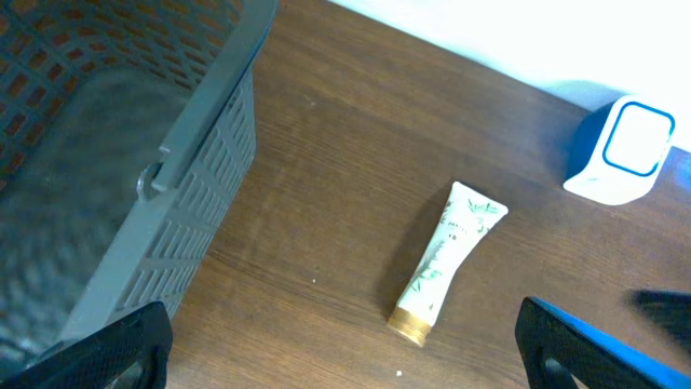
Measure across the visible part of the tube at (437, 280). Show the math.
True size: about 20.8 cm
Edges: (408, 337), (482, 194)
Size in the image = sqrt((482 - 408)^2 + (337 - 194)^2) = 161 px
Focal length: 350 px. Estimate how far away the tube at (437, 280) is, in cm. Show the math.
Distance from the camera = focal length * true size / size in the image = 350 * 20.8 / 161 = 45.2 cm
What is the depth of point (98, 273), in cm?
18.3
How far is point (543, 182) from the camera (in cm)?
50.6
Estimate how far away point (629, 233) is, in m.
0.500
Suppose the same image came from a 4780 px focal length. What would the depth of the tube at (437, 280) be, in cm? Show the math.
Distance from the camera = focal length * true size / size in the image = 4780 * 20.8 / 161 = 617.5 cm
